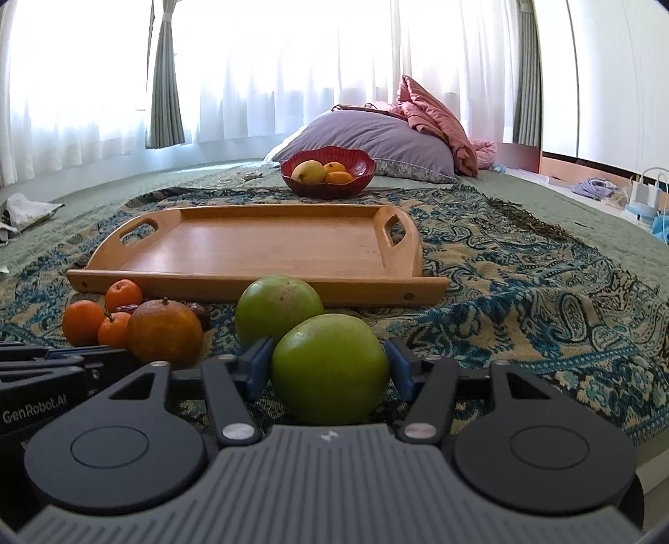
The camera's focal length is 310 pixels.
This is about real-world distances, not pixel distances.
* **Euclidean the point at [449, 353]–the point at [407, 354]:** 92 mm
* **depth reading for the point at [519, 201]:** 678 mm
* **Distance (the point at [143, 95], the point at [299, 378]):** 2052 mm
* **the point at [244, 32] depth estimate:** 1406 mm
* **which farther the point at [73, 222] or the point at [299, 378]:** the point at [73, 222]
